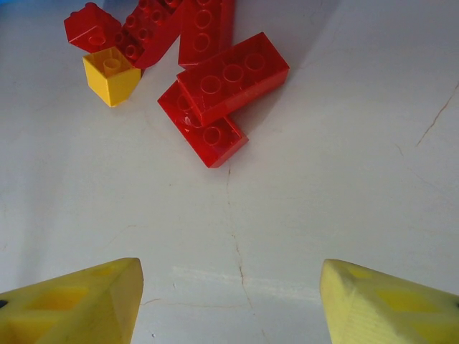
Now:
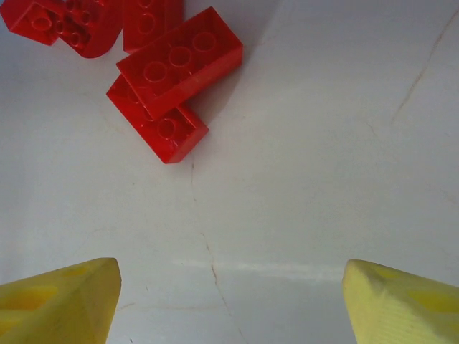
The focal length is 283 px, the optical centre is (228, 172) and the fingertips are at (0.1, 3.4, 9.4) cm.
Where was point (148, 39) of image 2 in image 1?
[202, 56]
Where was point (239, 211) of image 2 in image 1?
[270, 217]
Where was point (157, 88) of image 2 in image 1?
[210, 99]
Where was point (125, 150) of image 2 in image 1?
[166, 154]
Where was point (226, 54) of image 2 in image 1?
[274, 74]
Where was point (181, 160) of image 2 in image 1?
[220, 165]
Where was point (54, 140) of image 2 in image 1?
[96, 140]
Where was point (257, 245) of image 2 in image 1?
[286, 249]
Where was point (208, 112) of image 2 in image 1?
[248, 124]
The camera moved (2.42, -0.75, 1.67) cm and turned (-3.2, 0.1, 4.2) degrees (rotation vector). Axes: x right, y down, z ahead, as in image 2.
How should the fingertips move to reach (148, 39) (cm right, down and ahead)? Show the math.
In image 1: (202, 56)
Lens distortion: small
With the camera's turn undone = (202, 56) rotated by (3.2, -0.1, -4.2) degrees = (192, 39)
Disparity in x = 192 - 148 = 44 px
Pixels from centre = 192 - 228 = -36 px
Depth = (focal length * move right - pixels from centre * move ahead) / disparity = (283 * 2.42 - (-36) * 1.67) / 44 = (684.86 - (-60.12)) / 44 = 744.98 / 44 = 16.9 cm
Right of the camera = (x - centre x) * depth / focal length = (148 - 228) * 16.9 / 283 = -4.8 cm
Down from the camera = (y - centre y) * depth / focal length = (39 - 172) * 16.9 / 283 = -7.9 cm
From the fingertips = (right, down, depth) - fingertips = (-4.8, -7.9, 16.9) - (0.1, 3.4, 9.4) = (-4.9, -11.3, 7.5) cm
Between the fingers? no
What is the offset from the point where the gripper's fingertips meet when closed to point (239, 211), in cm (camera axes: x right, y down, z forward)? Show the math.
In image 1: (270, 217)
Lens distortion: small
With the camera's turn undone = (270, 217) rotated by (3.2, -0.1, -4.2) degrees = (272, 198)
Disparity in x = 272 - 239 = 33 px
Pixels from centre = 272 - 228 = 44 px
Depth = (focal length * move right - pixels from centre * move ahead) / disparity = (283 * 2.42 - 44 * 1.67) / 33 = (684.86 - 73.48) / 33 = 611.38 / 33 = 18.5 cm
Right of the camera = (x - centre x) * depth / focal length = (239 - 228) * 18.5 / 283 = 0.7 cm
Down from the camera = (y - centre y) * depth / focal length = (211 - 172) * 18.5 / 283 = 2.5 cm
From the fingertips = (right, down, depth) - fingertips = (0.7, 2.5, 18.5) - (0.1, 3.4, 9.4) = (0.6, -0.9, 9.1) cm
Between the fingers? no
